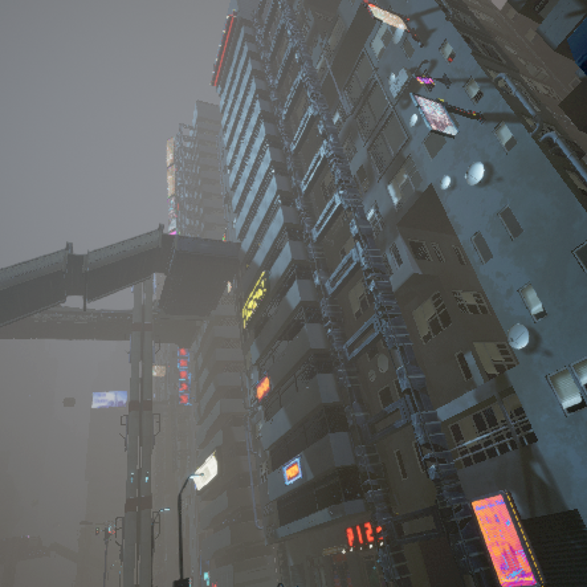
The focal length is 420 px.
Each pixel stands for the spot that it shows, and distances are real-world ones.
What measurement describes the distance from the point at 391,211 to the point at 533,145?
8.11 m

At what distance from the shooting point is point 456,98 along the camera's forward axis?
18155 mm

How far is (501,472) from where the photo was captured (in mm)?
15109

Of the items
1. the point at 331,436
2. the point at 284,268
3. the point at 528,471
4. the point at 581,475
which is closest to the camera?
the point at 581,475

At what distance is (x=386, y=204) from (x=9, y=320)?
28.3 meters

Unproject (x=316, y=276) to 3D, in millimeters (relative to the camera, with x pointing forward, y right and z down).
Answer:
(24640, 1338, -1038)

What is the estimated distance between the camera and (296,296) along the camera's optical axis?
82.0 feet

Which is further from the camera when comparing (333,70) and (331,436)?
(333,70)

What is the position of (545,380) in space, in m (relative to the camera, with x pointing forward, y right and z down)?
(13.78, 8.28, 2.85)

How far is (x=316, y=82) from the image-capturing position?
27712 mm

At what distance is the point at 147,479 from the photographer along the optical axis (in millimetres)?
40228

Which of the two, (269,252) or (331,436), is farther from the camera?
(269,252)

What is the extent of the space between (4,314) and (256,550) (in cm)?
2970

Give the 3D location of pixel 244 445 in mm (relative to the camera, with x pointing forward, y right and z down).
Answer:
(44932, -5066, 15851)

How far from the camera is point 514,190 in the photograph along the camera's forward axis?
1522 cm

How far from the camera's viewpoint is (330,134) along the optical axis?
2506cm

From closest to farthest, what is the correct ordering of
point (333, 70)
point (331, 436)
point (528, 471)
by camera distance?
point (528, 471), point (331, 436), point (333, 70)

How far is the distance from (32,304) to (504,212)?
3215 centimetres

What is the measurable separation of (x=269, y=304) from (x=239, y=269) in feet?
40.7

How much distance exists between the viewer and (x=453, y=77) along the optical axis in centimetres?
1838

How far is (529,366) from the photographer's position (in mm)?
14334

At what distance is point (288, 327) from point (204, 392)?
1269 inches
